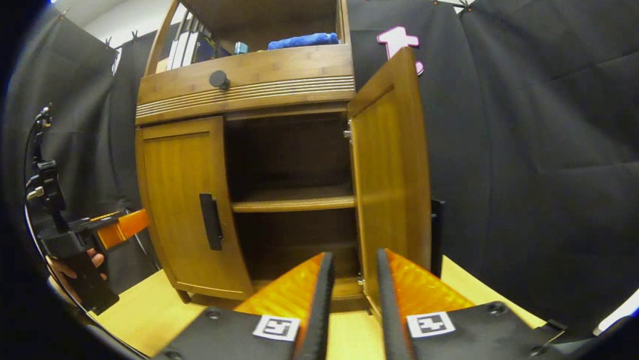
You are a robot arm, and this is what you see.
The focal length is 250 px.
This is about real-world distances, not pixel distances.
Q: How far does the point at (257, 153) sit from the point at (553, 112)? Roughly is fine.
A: around 109 centimeters
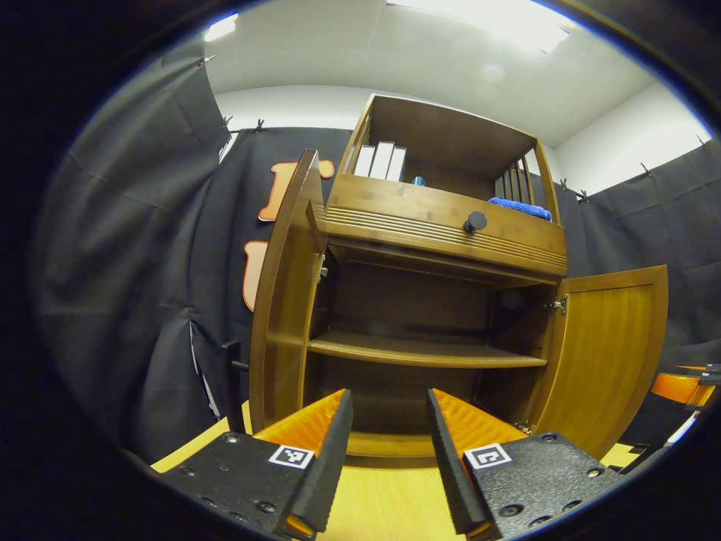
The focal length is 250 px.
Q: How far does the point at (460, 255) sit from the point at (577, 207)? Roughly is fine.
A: around 104 centimeters
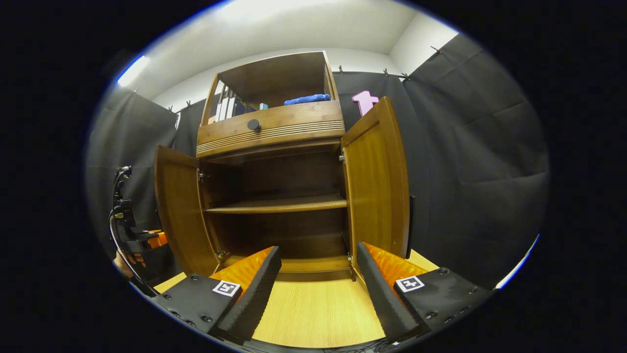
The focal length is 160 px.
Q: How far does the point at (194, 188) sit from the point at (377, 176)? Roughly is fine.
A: around 60 centimeters
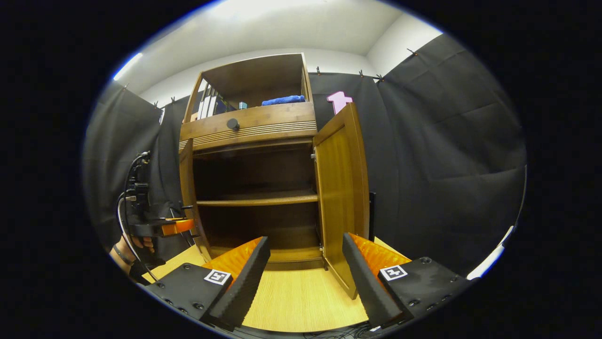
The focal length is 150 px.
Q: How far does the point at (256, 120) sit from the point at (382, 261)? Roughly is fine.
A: around 56 centimeters
